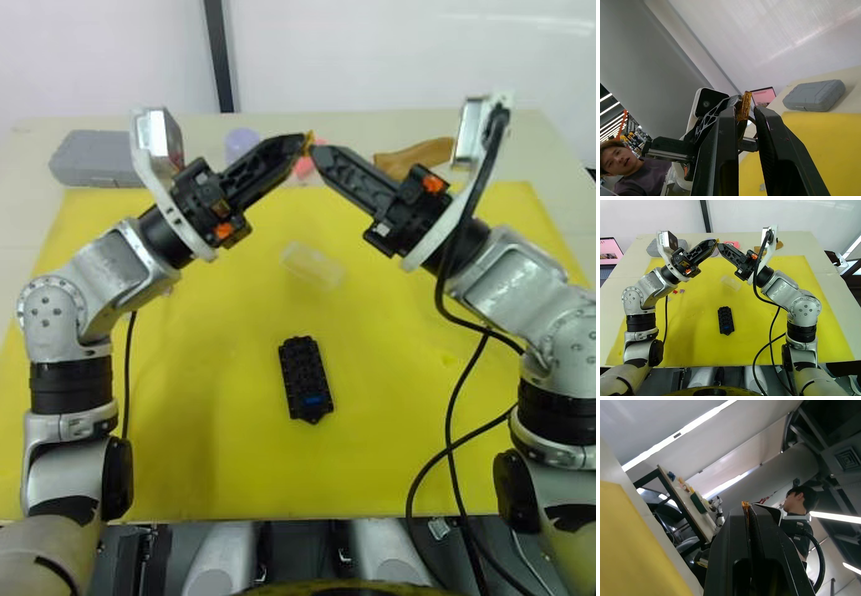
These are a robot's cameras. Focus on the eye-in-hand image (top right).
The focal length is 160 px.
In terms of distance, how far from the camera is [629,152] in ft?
3.15

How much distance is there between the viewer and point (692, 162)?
0.453 ft

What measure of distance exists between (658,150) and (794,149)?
0.11 metres

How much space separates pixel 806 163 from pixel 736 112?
57 millimetres

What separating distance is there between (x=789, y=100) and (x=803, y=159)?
2.072 feet

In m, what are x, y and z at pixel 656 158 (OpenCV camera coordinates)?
(-0.062, 0.050, 0.134)

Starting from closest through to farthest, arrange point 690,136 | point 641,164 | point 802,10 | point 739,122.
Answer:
point 739,122 → point 690,136 → point 802,10 → point 641,164

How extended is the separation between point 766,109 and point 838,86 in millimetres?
557

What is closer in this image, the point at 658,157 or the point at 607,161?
the point at 658,157

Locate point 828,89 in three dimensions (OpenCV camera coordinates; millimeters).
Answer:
(322, -28, 533)

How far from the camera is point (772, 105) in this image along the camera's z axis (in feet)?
2.66

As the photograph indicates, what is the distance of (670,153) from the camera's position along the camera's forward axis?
0.13 metres

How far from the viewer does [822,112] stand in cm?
51.6

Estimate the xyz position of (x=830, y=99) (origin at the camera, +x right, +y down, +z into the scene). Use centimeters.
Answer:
(31.9, 0.3, 51.8)

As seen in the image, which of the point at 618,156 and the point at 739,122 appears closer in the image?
the point at 739,122

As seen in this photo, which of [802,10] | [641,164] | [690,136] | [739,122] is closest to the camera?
[739,122]

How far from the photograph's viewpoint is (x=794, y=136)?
0.07 metres

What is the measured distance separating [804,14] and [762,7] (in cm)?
23.9

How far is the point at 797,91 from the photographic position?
677 mm

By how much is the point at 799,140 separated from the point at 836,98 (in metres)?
0.55

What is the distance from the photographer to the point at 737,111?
0.359 feet

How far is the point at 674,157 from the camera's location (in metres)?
0.13

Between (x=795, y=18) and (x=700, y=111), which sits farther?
(x=795, y=18)
